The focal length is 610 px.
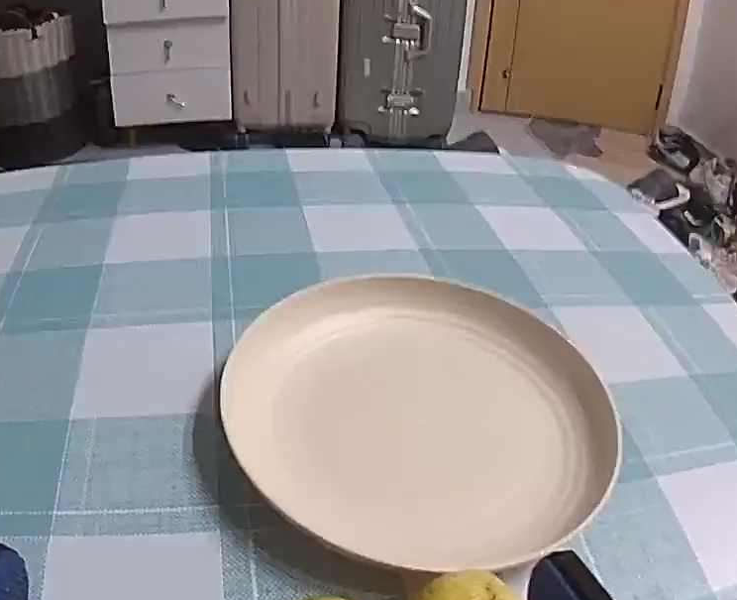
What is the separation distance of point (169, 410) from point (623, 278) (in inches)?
13.97

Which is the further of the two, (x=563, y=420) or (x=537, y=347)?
(x=537, y=347)

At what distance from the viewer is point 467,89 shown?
224.5 cm

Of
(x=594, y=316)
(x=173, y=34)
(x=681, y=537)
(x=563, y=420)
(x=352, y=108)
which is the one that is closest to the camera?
(x=681, y=537)

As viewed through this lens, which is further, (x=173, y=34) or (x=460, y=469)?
(x=173, y=34)

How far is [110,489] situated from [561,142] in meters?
2.171

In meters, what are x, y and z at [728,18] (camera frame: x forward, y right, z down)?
(1.960, 1.485, -1.163)

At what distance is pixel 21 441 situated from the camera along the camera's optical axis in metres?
0.264

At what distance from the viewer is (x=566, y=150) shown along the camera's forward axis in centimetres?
206.3

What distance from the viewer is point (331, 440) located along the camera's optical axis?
11.28 inches

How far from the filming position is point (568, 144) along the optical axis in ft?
6.963

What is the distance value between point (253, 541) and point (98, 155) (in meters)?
1.685

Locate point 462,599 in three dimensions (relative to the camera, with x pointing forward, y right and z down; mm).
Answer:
(181, 33, 96)

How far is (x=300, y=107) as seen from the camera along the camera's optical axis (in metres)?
1.685

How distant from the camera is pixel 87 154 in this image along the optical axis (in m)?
1.654

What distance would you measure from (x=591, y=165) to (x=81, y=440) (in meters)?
2.028

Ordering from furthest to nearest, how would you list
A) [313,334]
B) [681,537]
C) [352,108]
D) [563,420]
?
[352,108], [313,334], [563,420], [681,537]

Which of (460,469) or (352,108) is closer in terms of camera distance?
(460,469)

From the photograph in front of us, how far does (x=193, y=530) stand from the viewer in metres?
0.239

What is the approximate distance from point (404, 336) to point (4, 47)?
5.188 ft

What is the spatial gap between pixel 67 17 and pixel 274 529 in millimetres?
1744

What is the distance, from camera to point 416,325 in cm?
36.1

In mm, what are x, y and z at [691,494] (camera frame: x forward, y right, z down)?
(285, 179, 97)
